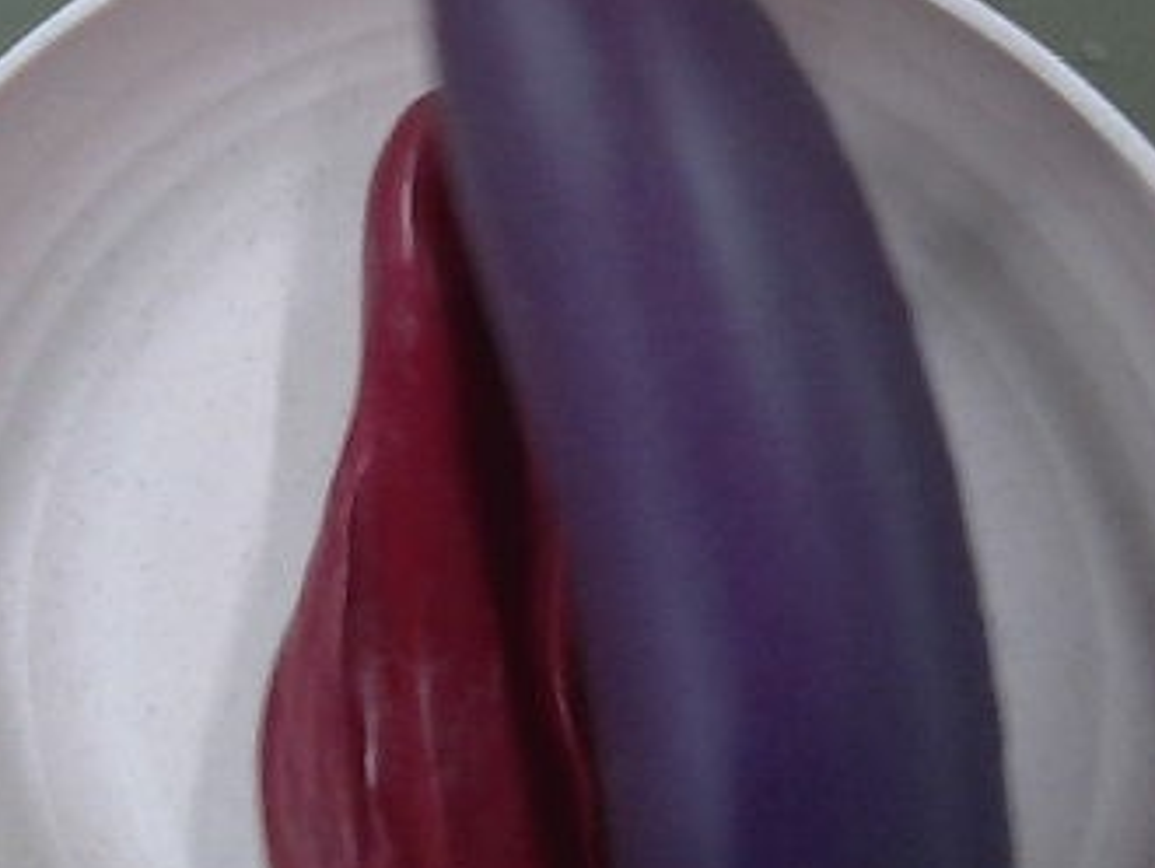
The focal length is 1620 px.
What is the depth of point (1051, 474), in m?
0.196
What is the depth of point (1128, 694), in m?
0.194
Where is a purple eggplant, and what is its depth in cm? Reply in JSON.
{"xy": [677, 257], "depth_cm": 17.1}
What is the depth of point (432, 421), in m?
0.192
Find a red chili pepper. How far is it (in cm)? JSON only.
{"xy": [428, 775], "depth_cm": 18.6}
